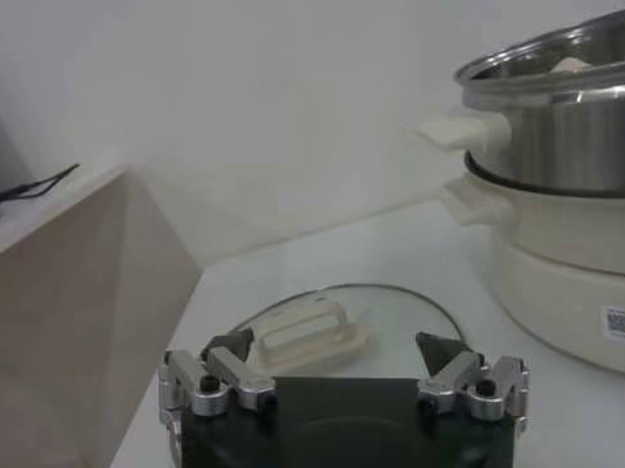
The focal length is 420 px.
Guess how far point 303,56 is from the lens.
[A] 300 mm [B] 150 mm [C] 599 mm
C

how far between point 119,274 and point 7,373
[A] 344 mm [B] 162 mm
A

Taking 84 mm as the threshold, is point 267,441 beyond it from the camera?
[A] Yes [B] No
A

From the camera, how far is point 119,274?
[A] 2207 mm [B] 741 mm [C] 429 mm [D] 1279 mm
B

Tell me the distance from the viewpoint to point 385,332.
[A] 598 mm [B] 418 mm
B

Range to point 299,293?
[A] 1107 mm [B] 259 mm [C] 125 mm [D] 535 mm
D

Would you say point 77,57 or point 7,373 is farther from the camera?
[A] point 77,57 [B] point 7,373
B

